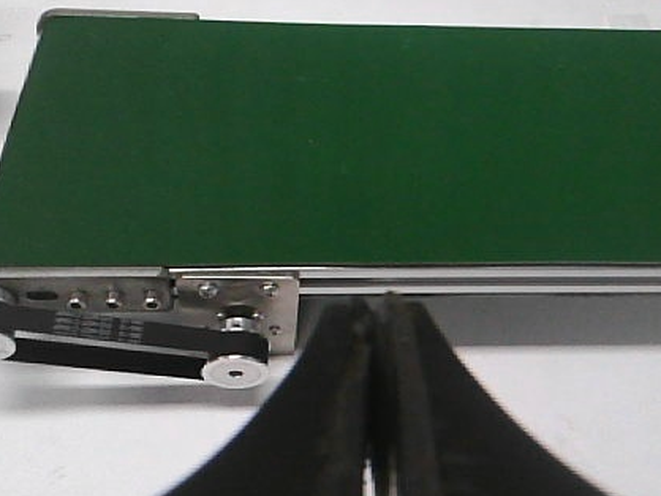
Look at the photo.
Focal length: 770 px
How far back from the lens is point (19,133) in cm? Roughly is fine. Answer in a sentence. That's 35 cm.
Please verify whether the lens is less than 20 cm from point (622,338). no
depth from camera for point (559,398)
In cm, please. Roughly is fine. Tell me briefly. 37 cm, roughly.
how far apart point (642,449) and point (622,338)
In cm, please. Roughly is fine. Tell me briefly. Estimated: 5 cm.
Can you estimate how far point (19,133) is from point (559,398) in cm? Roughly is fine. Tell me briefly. Estimated: 27 cm.
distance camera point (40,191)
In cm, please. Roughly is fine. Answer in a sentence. Its depth is about 33 cm.
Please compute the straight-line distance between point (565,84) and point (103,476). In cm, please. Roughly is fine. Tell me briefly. roughly 28 cm
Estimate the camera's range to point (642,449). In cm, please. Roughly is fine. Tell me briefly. 35 cm or so.
